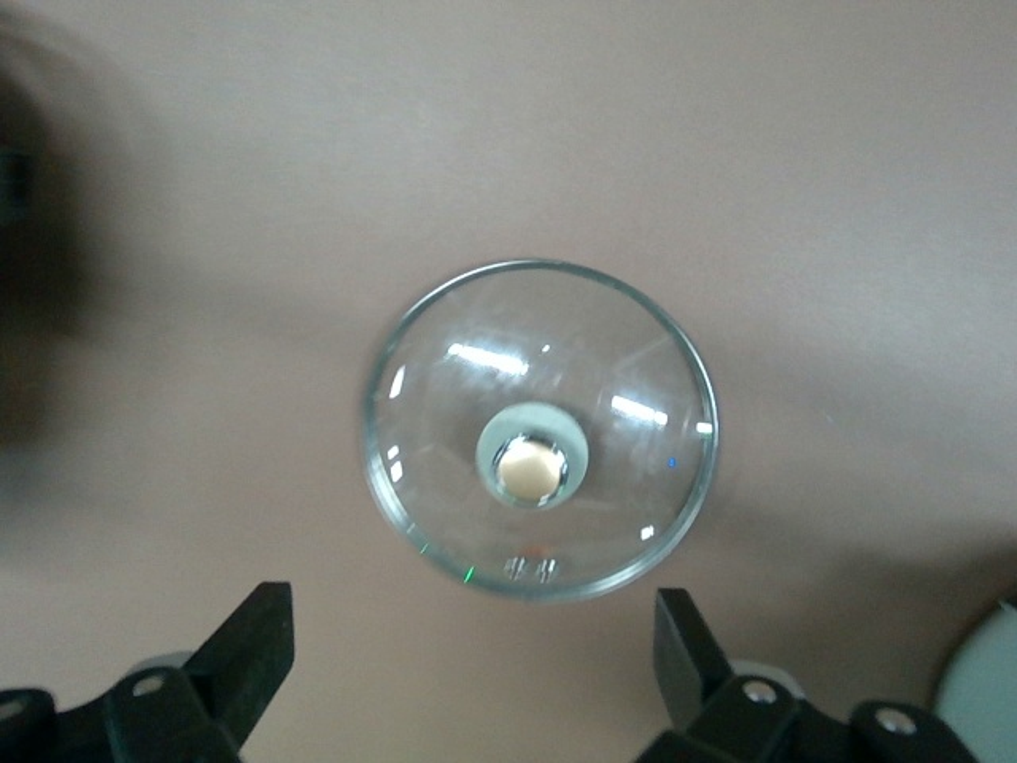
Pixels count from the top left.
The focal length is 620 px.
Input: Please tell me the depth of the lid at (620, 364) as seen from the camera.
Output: 40.6cm.
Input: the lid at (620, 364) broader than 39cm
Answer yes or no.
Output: No.
